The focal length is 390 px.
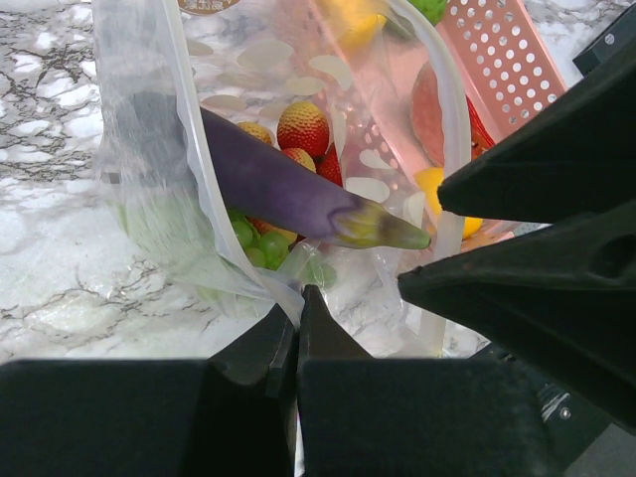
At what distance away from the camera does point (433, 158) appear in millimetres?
389

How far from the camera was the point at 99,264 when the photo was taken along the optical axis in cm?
29.0

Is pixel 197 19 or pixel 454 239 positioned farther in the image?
pixel 197 19

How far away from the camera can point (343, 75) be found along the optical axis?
0.293 m

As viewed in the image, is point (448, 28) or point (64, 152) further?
point (448, 28)

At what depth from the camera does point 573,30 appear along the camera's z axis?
0.513 metres

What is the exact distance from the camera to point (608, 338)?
0.092 meters

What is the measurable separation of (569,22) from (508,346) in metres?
0.580

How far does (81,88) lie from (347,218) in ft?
0.849

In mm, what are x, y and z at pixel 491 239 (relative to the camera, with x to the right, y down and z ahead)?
(142, -3, 323)

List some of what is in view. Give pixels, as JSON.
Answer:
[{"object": "bag", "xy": [150, 149]}]

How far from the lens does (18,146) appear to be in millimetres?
284

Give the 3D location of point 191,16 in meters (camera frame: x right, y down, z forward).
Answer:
(-0.115, -0.201, 0.341)

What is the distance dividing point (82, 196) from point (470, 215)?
27.9cm

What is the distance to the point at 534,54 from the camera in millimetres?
370

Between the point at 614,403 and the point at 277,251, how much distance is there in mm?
165

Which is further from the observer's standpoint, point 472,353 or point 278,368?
point 472,353

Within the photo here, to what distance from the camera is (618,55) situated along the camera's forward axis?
0.100 metres
